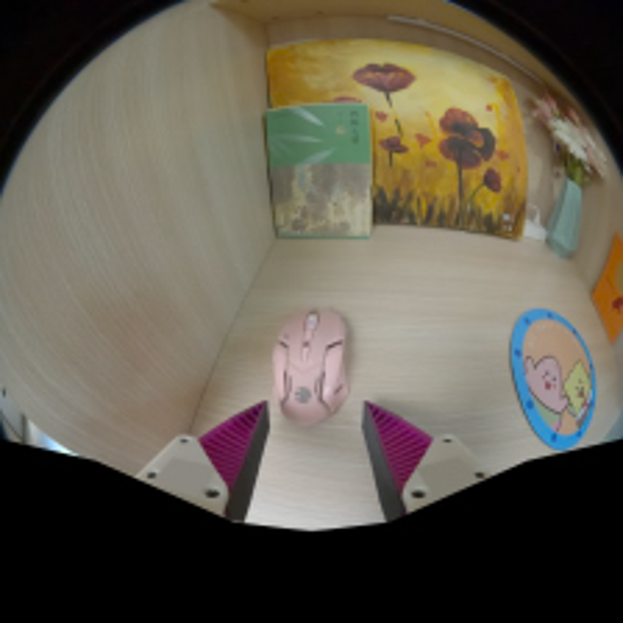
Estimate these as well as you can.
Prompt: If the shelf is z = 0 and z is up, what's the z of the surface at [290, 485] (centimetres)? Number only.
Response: 0.0

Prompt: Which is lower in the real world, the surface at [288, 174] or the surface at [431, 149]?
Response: surface at [288, 174]

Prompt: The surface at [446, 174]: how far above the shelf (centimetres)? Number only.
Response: 11.0

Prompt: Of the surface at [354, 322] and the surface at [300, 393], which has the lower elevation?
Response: surface at [354, 322]

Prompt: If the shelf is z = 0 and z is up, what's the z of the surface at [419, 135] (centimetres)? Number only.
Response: 17.6

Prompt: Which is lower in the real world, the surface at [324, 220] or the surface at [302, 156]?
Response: surface at [324, 220]

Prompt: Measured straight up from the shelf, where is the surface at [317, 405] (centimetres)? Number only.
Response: 2.4

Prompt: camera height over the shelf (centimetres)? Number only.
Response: 21.1

